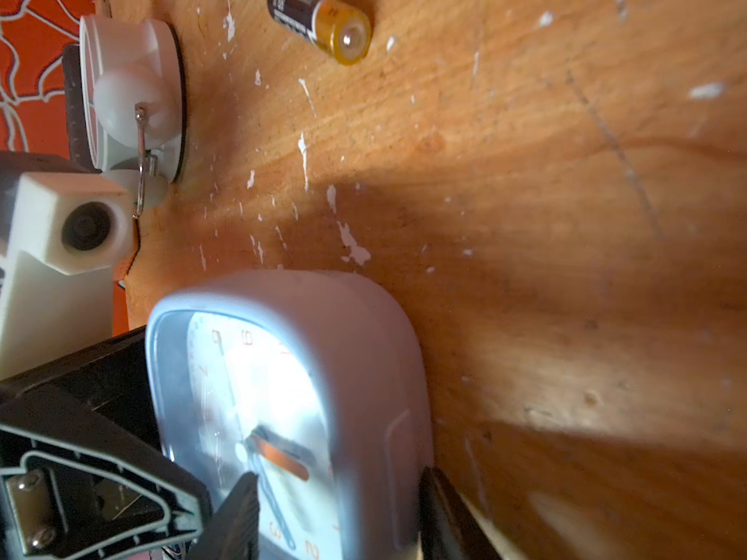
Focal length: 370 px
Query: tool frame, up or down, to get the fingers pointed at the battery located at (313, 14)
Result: Up.
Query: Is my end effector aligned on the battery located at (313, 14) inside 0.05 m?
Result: No.
